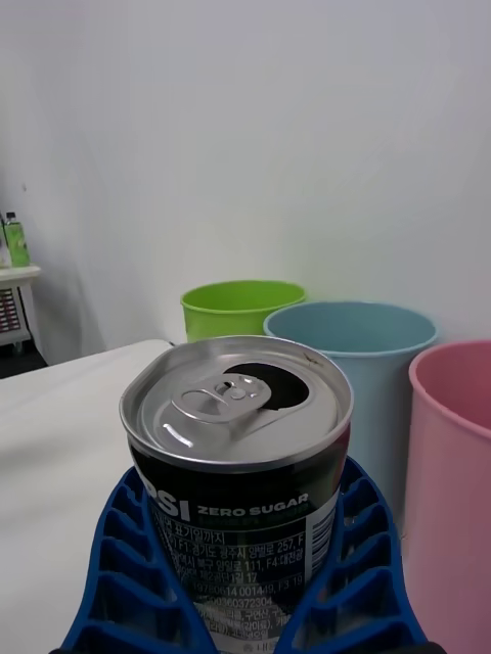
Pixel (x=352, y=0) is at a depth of 40.6 centimeters.
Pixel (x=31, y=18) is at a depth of 130.2 centimeters.
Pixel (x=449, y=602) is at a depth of 26.6 centimeters.
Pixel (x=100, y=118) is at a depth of 103.3 centimeters.
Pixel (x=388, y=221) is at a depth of 43.5 centimeters.
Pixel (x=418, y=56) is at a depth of 36.7 centimeters.
